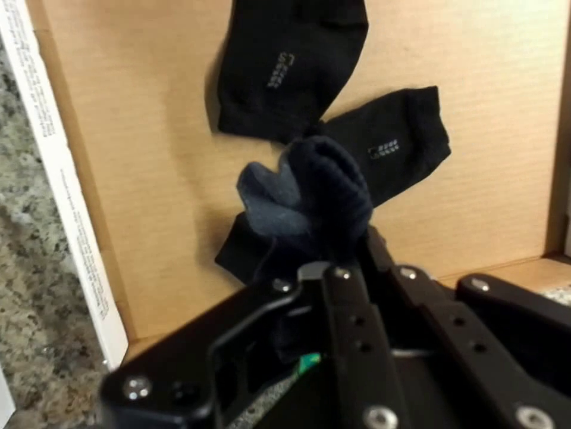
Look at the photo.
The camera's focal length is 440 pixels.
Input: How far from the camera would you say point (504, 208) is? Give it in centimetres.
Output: Around 36.8 centimetres.
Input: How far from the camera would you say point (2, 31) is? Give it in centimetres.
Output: About 23.5 centimetres from the camera.
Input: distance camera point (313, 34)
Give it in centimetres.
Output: 28.9 centimetres or so.
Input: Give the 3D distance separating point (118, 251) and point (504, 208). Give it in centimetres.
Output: Approximately 31.2 centimetres.
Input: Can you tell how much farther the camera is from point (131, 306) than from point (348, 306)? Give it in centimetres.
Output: Approximately 23.4 centimetres.
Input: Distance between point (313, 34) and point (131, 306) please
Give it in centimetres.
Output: Around 24.2 centimetres, point to point.
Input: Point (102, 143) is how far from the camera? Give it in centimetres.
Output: Point (102, 143) sits about 29.6 centimetres away.
